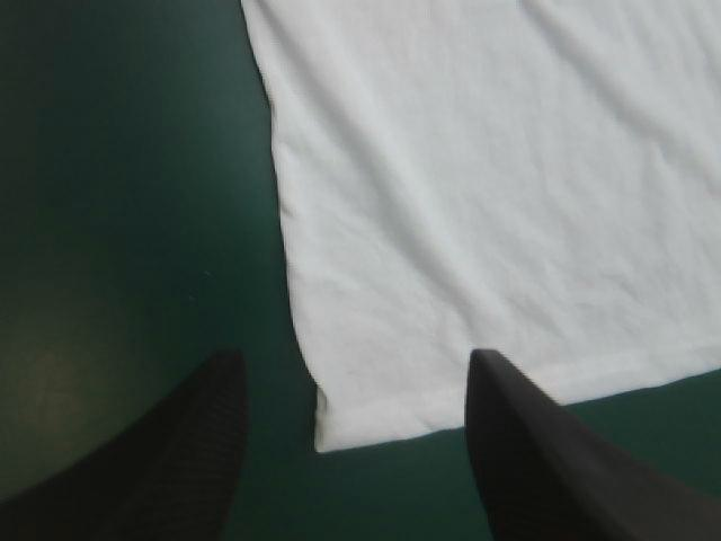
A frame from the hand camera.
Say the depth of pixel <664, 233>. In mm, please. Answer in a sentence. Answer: The picture puts pixel <664, 233> at a depth of 291 mm.
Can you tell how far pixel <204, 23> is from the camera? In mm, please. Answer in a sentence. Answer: The distance from the camera to pixel <204, 23> is 254 mm.
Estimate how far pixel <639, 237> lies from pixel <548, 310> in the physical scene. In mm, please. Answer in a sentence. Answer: Going straight from pixel <548, 310> to pixel <639, 237> covers 62 mm.
